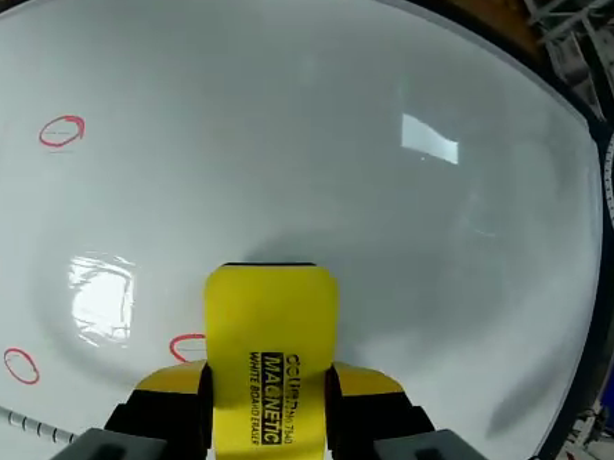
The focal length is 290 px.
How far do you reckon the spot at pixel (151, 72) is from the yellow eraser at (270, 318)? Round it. Approximately 6in
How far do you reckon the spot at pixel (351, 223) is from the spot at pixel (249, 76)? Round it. Approximately 4in
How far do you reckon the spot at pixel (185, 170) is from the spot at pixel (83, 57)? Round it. Approximately 5in
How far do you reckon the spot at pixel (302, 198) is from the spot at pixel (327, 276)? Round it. Approximately 2in
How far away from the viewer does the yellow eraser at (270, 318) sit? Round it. Approximately 4in
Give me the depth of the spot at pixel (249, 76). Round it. Approximately 6in
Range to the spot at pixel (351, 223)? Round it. Approximately 6in
